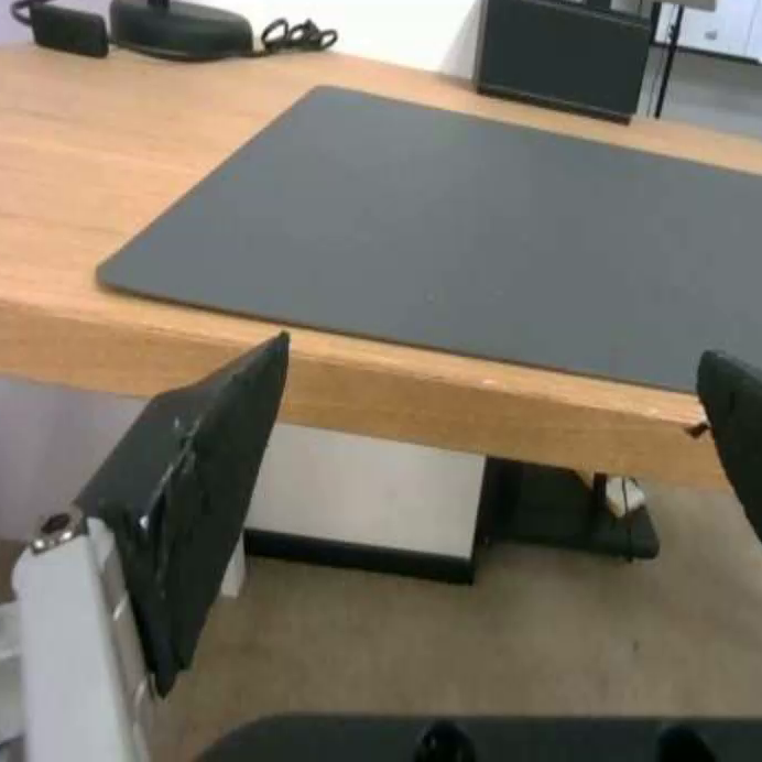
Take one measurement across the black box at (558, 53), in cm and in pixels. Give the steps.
Real span ≈ 20.8 cm
Edge pixels: (477, 36), (643, 71)
Span in the image = √((643 - 477)² + (71 - 36)²) = 170 px
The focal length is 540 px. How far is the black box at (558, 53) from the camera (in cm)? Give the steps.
Distance = focal length · real span / span in the image = 540 · 20.8 / 170 = 66.1 cm
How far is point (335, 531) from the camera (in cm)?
115.6
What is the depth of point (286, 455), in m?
1.091
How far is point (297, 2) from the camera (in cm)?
76.4
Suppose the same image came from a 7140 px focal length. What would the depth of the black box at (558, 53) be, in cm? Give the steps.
Distance = focal length · real span / span in the image = 7140 · 20.8 / 170 = 873.6 cm
